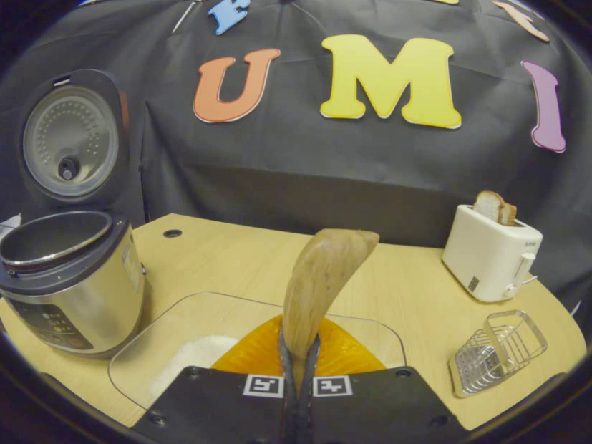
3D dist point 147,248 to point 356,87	701 mm
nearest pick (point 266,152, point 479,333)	point 479,333
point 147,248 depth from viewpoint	495 mm
